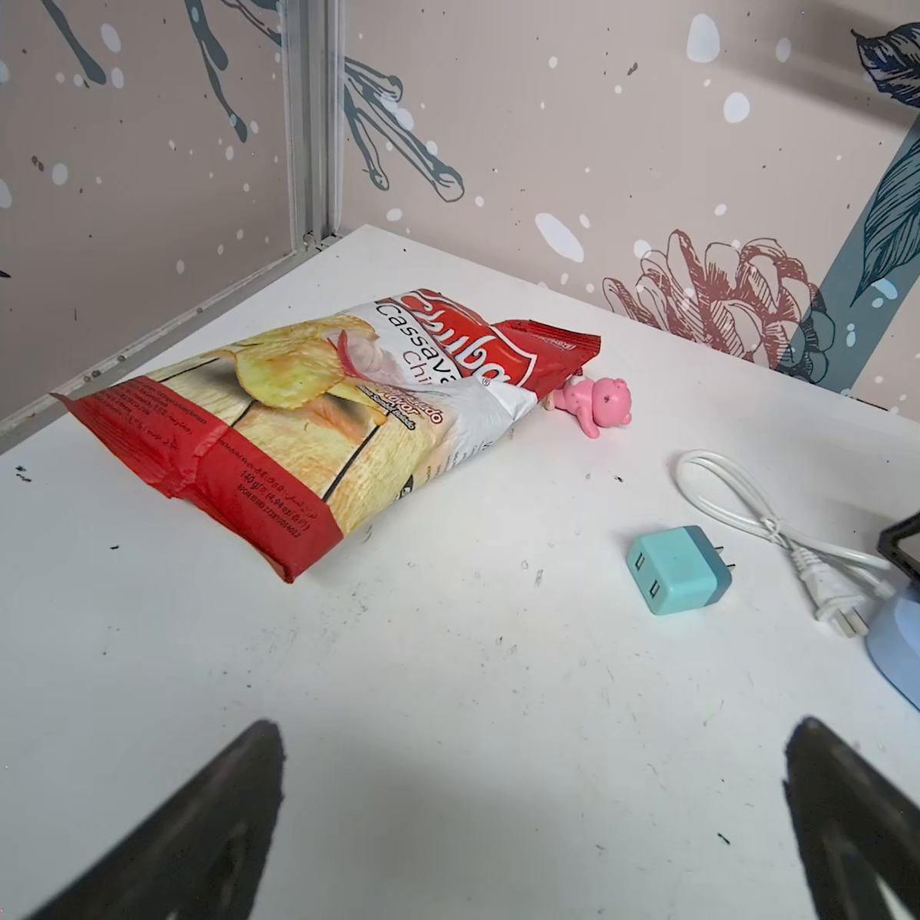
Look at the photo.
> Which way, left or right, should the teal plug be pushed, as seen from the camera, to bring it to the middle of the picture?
left
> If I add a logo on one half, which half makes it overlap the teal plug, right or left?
right
